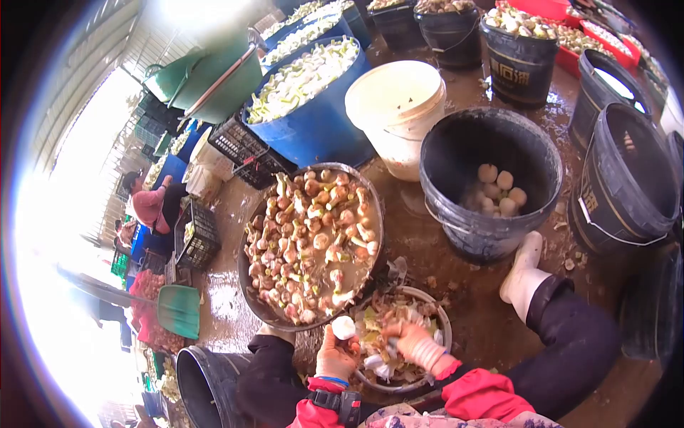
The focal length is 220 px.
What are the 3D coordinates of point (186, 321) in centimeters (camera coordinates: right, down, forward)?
(-127.7, 73.1, 109.4)

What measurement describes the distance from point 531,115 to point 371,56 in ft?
4.46

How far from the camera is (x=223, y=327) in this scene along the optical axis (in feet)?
3.26

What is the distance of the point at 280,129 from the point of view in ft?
2.33

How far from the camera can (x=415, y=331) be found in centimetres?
38.5

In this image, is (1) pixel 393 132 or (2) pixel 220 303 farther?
(2) pixel 220 303

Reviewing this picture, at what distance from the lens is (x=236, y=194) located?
1.44 metres

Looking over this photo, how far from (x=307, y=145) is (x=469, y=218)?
701mm

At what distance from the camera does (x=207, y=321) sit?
106.4 cm

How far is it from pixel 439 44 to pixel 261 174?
4.237ft

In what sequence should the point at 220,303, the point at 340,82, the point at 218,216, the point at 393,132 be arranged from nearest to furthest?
1. the point at 393,132
2. the point at 340,82
3. the point at 220,303
4. the point at 218,216

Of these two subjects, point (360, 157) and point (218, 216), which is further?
point (218, 216)

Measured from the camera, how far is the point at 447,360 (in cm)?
32.1

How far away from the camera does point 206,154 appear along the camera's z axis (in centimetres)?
125.2

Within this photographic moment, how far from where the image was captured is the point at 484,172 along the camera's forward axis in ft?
1.86

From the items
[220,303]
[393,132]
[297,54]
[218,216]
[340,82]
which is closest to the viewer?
[393,132]

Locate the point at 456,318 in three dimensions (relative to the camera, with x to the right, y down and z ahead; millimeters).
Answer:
(295, 309, 599)

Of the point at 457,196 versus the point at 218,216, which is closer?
the point at 457,196

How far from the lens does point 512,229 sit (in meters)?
0.32

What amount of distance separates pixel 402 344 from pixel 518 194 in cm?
50.5

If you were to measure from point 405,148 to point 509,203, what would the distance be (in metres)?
0.37

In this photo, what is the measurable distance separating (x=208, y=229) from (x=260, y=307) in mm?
950

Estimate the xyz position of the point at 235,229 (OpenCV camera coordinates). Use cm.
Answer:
(-81.6, 5.7, 125.4)
